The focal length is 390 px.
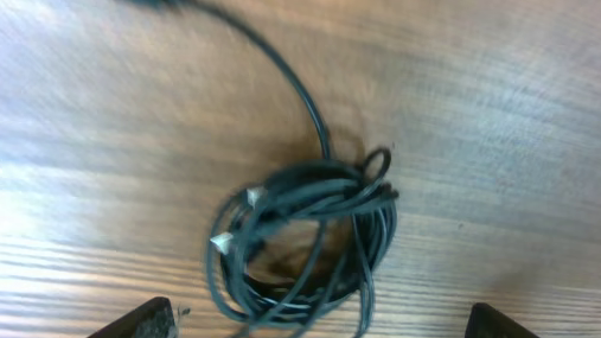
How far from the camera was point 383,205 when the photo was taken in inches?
7.38

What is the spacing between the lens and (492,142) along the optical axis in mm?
197

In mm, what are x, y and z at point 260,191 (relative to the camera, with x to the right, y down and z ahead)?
(-19, 11, 184)

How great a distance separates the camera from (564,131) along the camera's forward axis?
0.201 meters

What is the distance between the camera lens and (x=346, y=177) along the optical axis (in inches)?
7.20

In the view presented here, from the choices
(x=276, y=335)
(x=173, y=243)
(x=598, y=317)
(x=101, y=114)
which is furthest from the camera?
(x=598, y=317)

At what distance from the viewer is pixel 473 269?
0.229 m

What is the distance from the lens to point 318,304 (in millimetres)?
207

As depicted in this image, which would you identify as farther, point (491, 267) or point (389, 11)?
point (491, 267)

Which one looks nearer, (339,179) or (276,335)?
(339,179)

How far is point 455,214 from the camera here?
0.210m

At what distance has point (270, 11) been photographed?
0.158 metres

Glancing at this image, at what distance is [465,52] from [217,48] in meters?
0.112

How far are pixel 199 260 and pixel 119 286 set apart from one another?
42mm

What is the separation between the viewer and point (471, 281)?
0.763 ft

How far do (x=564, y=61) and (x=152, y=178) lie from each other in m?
0.208

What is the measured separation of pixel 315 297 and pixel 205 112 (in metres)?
0.113

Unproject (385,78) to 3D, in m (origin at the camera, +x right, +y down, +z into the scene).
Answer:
(0.039, -0.041, 0.176)

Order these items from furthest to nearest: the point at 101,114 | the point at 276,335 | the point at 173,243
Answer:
the point at 276,335
the point at 173,243
the point at 101,114

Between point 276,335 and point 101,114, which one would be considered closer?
point 101,114

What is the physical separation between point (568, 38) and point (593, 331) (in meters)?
0.230

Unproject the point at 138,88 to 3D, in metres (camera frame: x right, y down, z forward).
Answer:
(-0.066, -0.033, 0.162)

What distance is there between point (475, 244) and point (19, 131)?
0.234m
